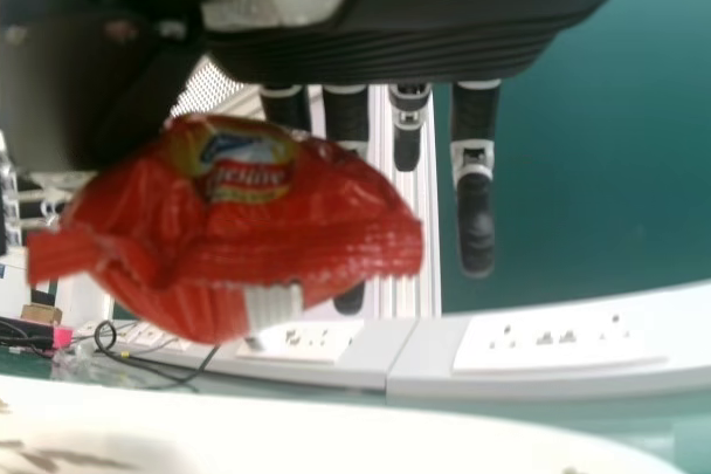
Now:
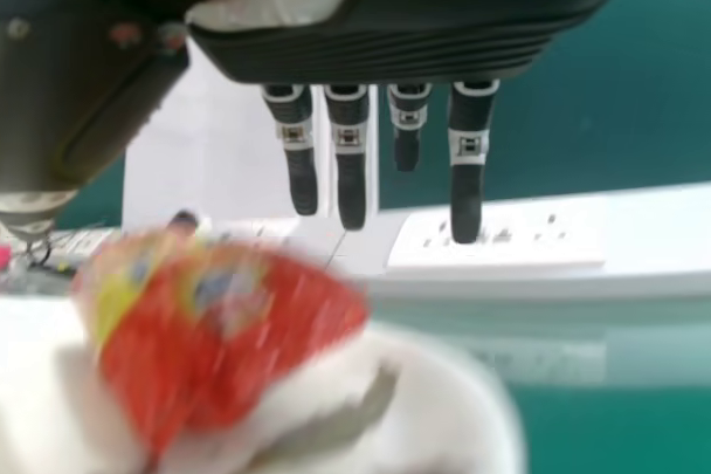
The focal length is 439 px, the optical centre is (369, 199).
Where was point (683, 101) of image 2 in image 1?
out of view
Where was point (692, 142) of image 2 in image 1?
out of view
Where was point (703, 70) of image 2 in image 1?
out of view
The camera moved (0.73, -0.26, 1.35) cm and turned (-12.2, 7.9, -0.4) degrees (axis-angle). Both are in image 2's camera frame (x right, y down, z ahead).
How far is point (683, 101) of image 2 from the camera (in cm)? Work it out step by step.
In image 1: out of view, so can't triangulate
Depth by eye ≈ 36.7 cm
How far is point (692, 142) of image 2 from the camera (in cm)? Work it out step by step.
In image 1: out of view, so can't triangulate
Depth by eye ≈ 36.2 cm
